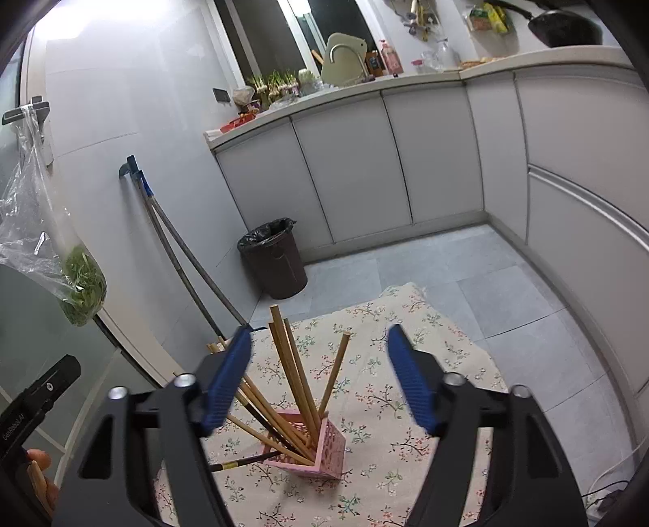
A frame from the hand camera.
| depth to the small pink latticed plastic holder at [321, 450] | 21.5 centimeters |
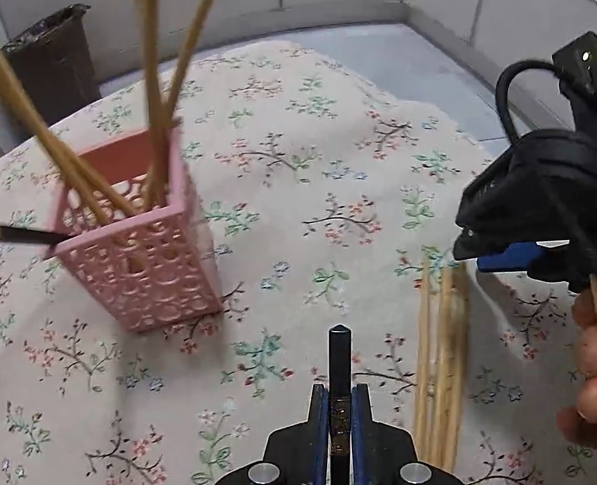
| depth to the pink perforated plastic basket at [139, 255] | 18.4 centimeters |
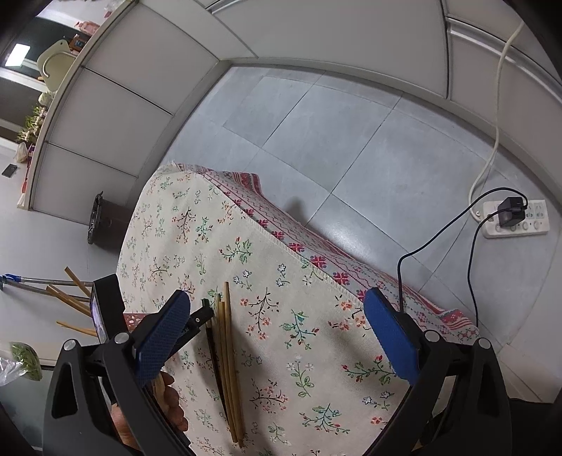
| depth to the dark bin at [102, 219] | 80.2 centimeters |
